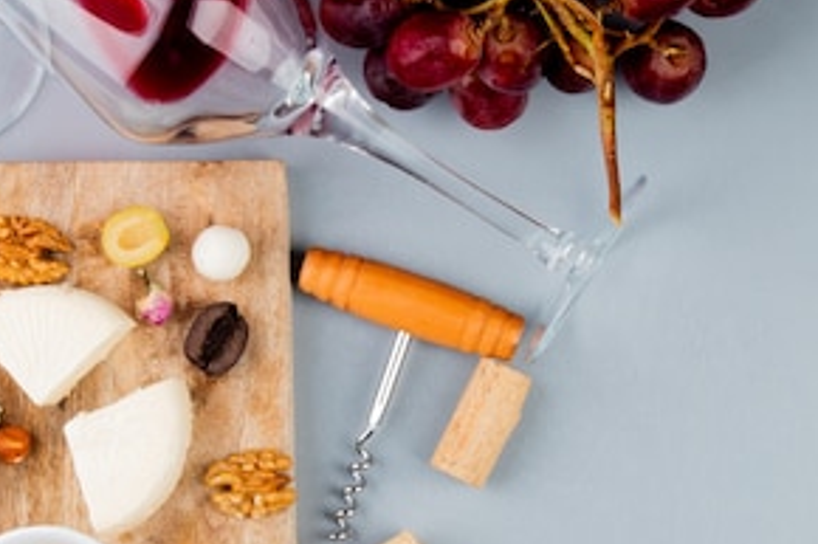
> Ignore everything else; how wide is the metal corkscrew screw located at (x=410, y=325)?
7 centimeters.
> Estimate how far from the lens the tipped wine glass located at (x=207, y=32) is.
77 centimeters.
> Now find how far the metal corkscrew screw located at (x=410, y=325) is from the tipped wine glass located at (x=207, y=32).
13 centimeters.
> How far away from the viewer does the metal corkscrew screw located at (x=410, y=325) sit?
86 centimeters.
